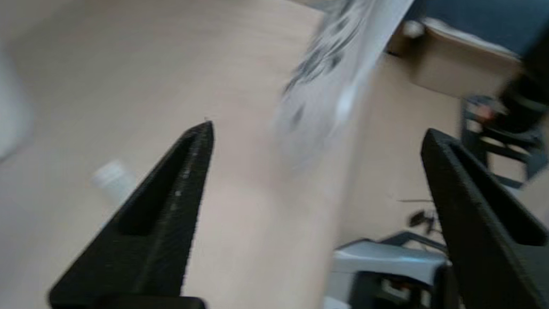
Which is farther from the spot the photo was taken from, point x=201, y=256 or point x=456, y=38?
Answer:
point x=456, y=38
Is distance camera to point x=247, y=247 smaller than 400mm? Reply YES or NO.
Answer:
YES
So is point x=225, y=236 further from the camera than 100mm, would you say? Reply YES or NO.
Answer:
YES
